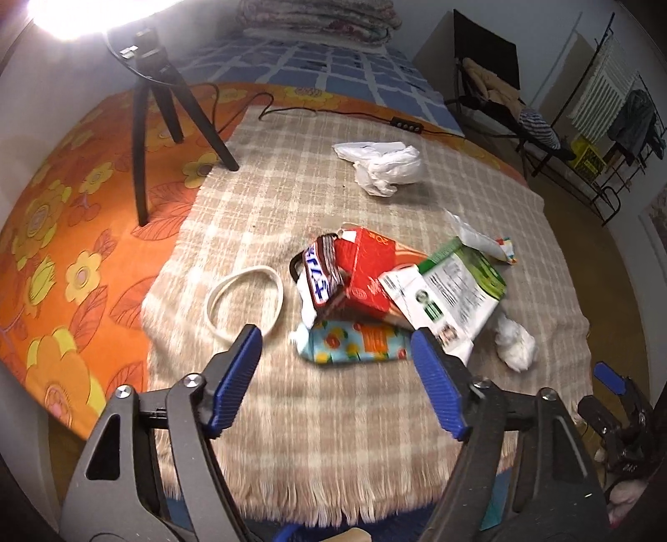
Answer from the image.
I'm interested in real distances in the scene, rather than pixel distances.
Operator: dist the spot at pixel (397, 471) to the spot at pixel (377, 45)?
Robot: Approx. 54 inches
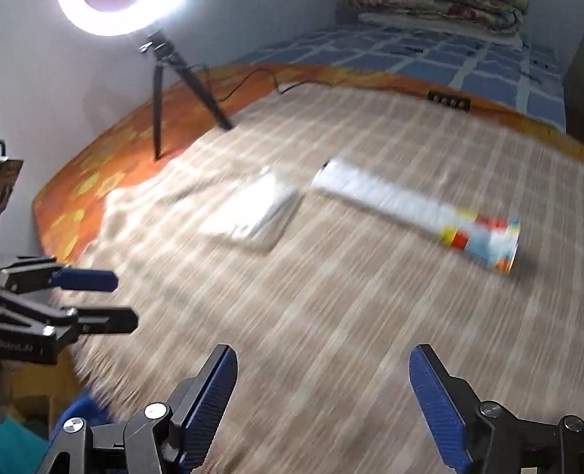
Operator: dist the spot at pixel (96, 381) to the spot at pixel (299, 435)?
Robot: Approx. 7 inches
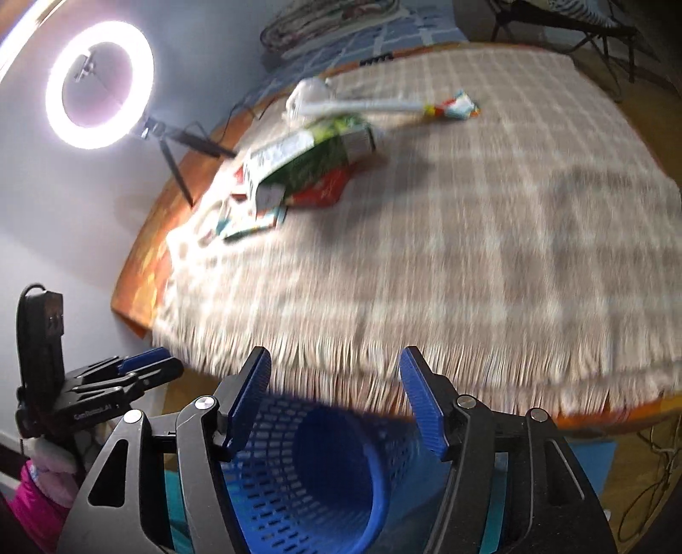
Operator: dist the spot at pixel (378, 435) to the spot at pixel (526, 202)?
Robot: Approx. 8 inches
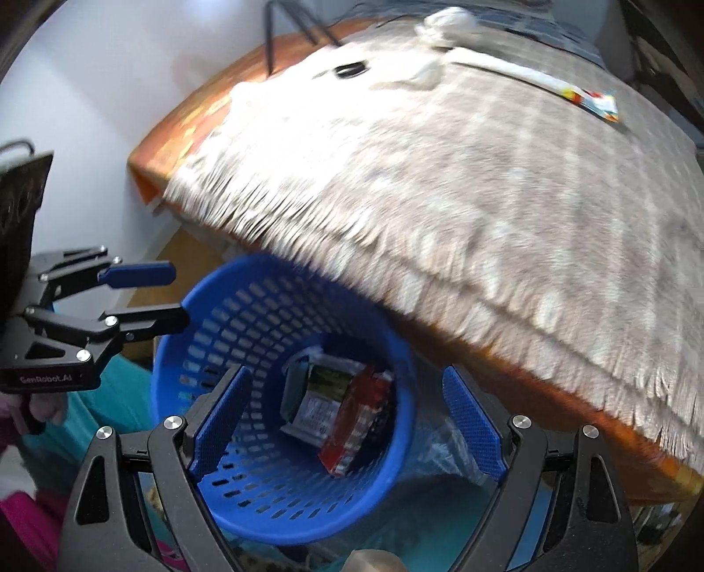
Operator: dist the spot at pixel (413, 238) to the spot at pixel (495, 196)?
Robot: Approx. 2 inches
